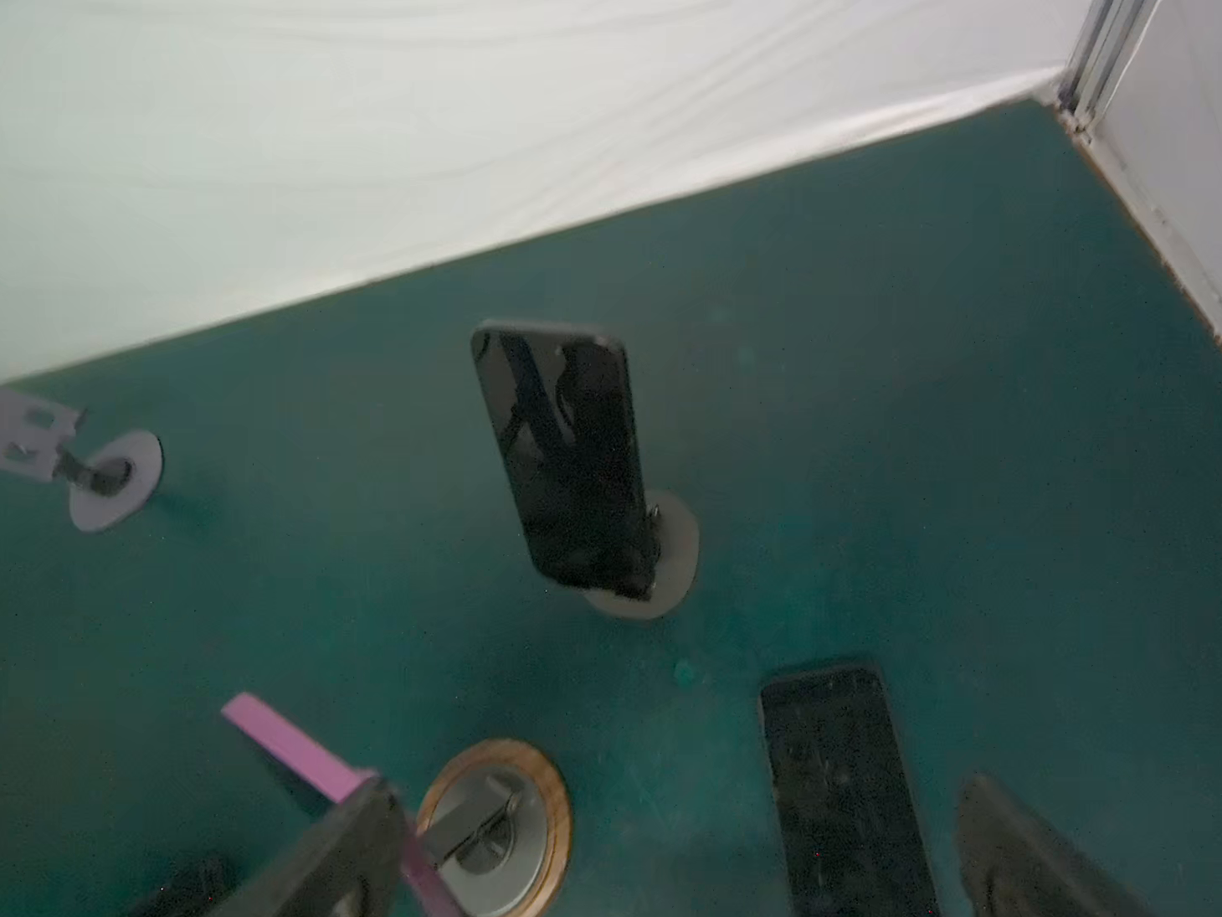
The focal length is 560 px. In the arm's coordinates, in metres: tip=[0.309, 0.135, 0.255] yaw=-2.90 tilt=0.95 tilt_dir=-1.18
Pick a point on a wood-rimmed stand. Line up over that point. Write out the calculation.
Wood-rimmed stand: pixel (495, 840)
Going straight down, the gripper lands at: (757, 796)
Error right in the image ≈ -0.146 m
Error up in the image ≈ -0.019 m
Image right, in the arm's axes = (cos(yaw), sin(yaw)) = (cos(-2.90), sin(-2.90)) = (-0.971, -0.239)
Image up, in the arm's axes = (-sin(yaw), cos(yaw)) = (0.239, -0.971)
Move = error right * image right + error up * image up = -0.146 * (-0.971, -0.239) + (-0.019) * (0.239, -0.971) = (0.137, 0.053) m
New position = tip + move = (0.309, 0.135) + (0.137, 0.053) = (0.446, 0.188) m
Length of the move = sqrt(0.137^2 + 0.053^2) = 0.147 m
Lined up before the move (within 0.02 m)? 0.147 >= 0.02, so no
